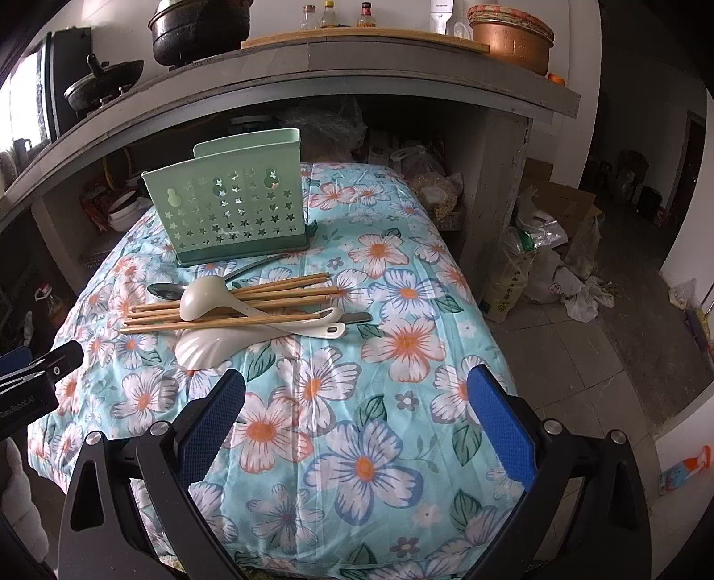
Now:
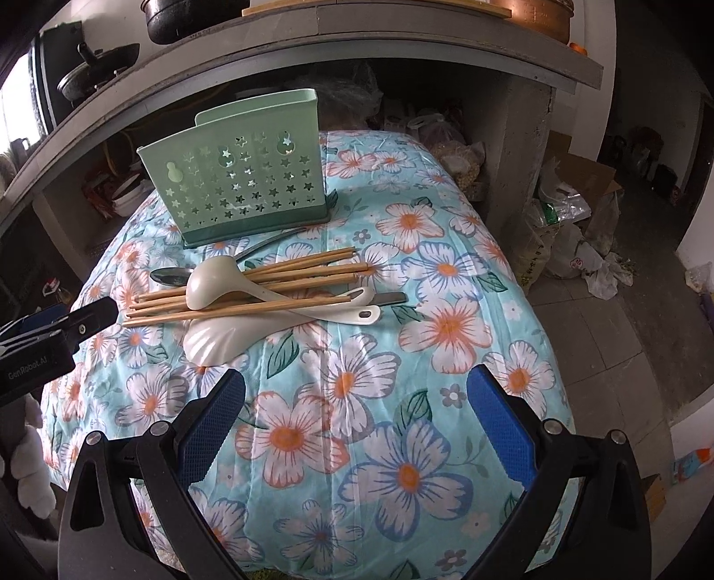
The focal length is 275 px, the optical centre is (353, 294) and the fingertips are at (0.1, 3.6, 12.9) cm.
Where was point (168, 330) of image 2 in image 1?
[162, 338]
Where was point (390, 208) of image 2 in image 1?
[362, 238]
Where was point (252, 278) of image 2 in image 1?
[238, 296]
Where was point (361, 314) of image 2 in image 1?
[329, 329]
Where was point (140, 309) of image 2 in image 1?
[137, 318]
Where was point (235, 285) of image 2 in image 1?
[223, 301]
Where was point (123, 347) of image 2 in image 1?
[120, 351]
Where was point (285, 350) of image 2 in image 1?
[264, 358]
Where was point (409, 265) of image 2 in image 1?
[375, 289]
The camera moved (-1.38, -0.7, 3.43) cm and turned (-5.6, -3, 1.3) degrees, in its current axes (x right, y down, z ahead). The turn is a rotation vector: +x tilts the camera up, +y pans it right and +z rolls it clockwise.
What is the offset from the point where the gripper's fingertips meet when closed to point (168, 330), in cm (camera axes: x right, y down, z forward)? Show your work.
Same point in image 1: (162, 338)
Lens distortion: too large to triangulate
Depth by eye ~ 20.9 cm
Right of the camera ~ -17.0 cm
Down from the camera ~ 3.3 cm
Offset = (right, down, depth) - fingertips = (-17.0, 3.3, 20.9) - (0.1, 3.6, 12.9) = (-17.1, -0.3, 8.0) cm
Would the fingertips close on that exact spot? no
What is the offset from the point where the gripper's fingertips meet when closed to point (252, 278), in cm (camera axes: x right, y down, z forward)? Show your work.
Same point in image 1: (238, 296)
Lens distortion: small
Corrected for the turn = (238, 296) rotated by (5.6, 3, -1.3) degrees = (254, 272)
Shift in y = 272 - 278 = -6 px, too small to triangulate
Depth by eye ~ 23.3 cm
Right of the camera ~ -9.0 cm
Down from the camera ~ -1.5 cm
Offset = (right, down, depth) - fingertips = (-9.0, -1.5, 23.3) - (0.1, 3.6, 12.9) = (-9.1, -5.1, 10.4) cm
Would the fingertips close on that exact spot? no
